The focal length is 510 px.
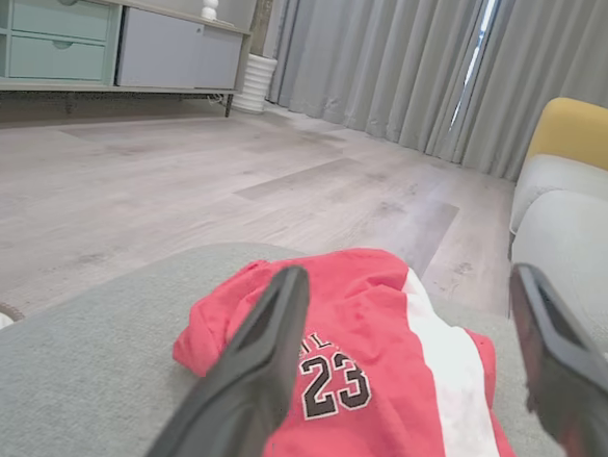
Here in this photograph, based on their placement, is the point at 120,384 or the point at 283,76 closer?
the point at 120,384

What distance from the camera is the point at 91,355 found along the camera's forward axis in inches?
12.79

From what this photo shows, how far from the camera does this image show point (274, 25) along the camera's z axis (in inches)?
155.06

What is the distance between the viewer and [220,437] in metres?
0.07

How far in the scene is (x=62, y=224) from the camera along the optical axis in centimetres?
134.1

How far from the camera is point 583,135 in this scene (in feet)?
8.31

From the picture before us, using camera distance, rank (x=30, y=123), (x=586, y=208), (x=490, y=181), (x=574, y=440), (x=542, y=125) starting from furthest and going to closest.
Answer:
1. (x=490, y=181)
2. (x=542, y=125)
3. (x=30, y=123)
4. (x=586, y=208)
5. (x=574, y=440)

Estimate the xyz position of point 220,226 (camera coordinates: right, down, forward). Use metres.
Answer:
(-0.229, -0.005, 1.519)

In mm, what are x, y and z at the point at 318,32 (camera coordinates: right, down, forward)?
(116, -1452, 3847)

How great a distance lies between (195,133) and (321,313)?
2.27 m

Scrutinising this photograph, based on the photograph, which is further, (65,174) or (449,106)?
(449,106)

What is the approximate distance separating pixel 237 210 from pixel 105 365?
1.38 m

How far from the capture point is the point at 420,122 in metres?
3.70

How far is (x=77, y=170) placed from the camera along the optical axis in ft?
5.61

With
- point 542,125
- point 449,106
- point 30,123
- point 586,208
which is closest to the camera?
point 586,208

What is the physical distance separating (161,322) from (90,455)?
0.12 meters

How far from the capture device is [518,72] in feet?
11.01

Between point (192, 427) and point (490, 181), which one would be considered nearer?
point (192, 427)

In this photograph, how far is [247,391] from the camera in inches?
2.95

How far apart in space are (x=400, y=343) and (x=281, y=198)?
1.59 m

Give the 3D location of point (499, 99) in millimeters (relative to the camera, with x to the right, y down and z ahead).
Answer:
(1378, -925, 3445)

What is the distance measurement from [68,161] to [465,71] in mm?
2714

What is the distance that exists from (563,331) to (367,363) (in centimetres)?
22.7
